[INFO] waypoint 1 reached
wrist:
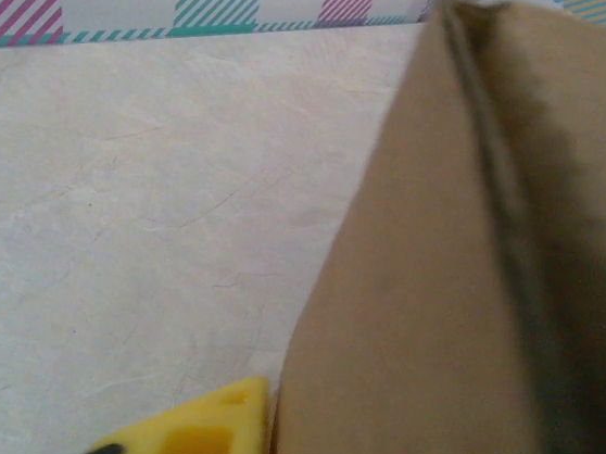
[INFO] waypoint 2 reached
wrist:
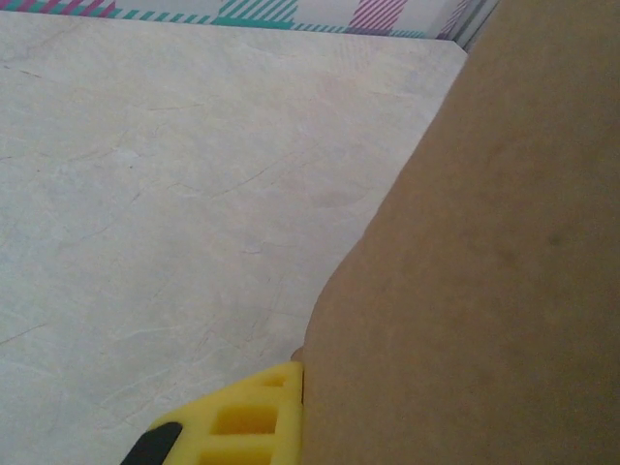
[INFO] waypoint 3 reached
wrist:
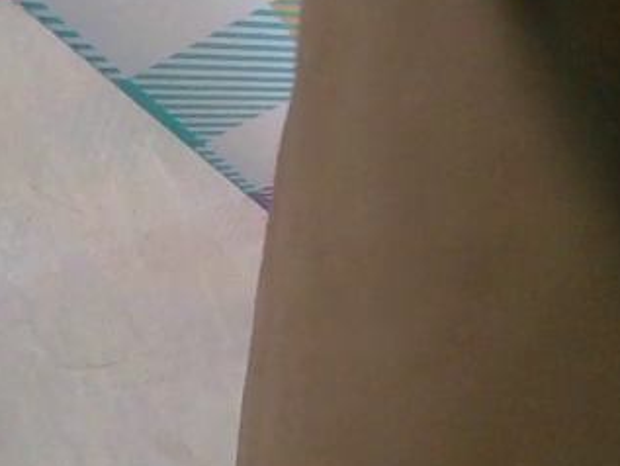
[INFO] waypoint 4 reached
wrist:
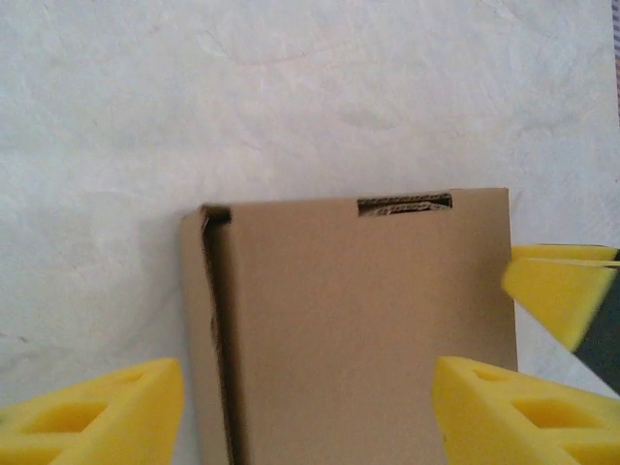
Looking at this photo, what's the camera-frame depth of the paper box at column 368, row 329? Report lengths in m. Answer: around 0.152 m
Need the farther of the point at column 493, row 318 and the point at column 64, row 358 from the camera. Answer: the point at column 493, row 318
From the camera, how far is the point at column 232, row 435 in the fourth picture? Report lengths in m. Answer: around 0.137 m
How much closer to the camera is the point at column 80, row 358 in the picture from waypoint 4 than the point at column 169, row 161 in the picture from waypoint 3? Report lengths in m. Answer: 0.273 m
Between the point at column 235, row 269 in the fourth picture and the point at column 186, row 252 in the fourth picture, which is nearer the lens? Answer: the point at column 235, row 269 in the fourth picture
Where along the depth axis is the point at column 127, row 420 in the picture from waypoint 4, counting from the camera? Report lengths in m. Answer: around 0.065 m
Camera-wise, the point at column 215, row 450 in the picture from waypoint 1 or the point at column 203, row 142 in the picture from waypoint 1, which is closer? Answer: the point at column 215, row 450 in the picture from waypoint 1
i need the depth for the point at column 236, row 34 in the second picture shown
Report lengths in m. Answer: around 0.312 m
